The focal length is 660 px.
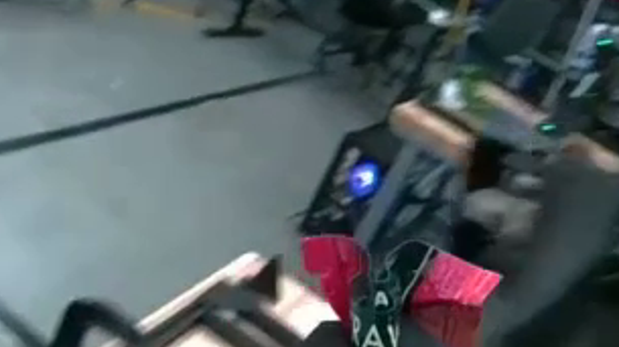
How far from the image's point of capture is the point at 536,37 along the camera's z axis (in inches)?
142.85

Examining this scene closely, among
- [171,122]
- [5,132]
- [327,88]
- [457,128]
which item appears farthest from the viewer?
[327,88]

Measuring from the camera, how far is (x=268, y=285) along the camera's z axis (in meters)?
0.850

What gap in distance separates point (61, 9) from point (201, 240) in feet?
7.157

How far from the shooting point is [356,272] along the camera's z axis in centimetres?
10.1

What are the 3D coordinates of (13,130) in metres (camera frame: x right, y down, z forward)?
(-1.151, -0.162, 2.568)

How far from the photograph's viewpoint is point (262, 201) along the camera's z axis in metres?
2.904

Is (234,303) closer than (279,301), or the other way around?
(234,303)

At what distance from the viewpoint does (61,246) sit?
209.4 centimetres

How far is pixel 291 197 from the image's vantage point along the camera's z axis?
119.41 inches

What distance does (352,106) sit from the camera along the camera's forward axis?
4573mm

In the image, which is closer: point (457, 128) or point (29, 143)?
point (457, 128)

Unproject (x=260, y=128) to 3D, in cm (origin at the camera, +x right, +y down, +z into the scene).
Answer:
(-26.4, -23.5, 361.1)

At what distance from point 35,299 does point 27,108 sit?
3.901 feet

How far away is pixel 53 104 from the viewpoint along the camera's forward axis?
2881mm

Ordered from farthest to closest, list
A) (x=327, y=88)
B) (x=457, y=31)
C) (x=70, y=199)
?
(x=327, y=88)
(x=457, y=31)
(x=70, y=199)

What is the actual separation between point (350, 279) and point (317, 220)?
2.601m

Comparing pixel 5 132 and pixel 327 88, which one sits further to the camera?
pixel 327 88

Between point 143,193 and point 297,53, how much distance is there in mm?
2873

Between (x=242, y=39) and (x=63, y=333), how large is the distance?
14.508ft

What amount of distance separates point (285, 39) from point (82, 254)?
352.3 cm

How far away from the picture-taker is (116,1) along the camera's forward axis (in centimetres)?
444.7

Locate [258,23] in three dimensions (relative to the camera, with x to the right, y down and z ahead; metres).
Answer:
(-0.399, -1.168, 5.303)
